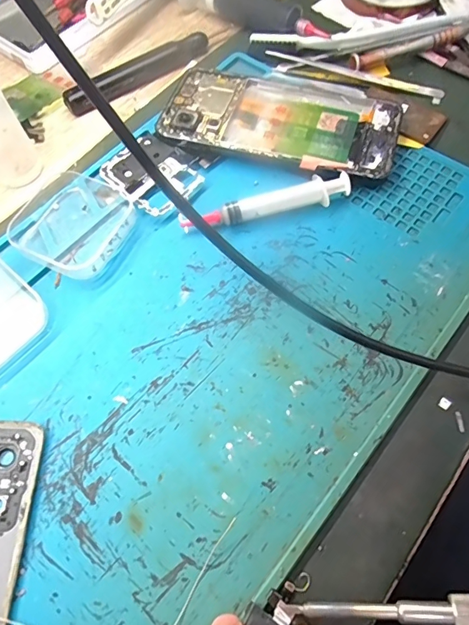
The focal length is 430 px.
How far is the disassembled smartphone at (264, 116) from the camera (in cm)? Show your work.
Edge pixels: (169, 99), (397, 143)
Real size across the view ≈ 16.1 cm
Apparent size = sqrt((397 - 169)^2 + (143 - 99)^2) = 232 px
Distance from the camera = focal length * real size / apparent size = 430 * 16.1 / 232 = 29.8 cm
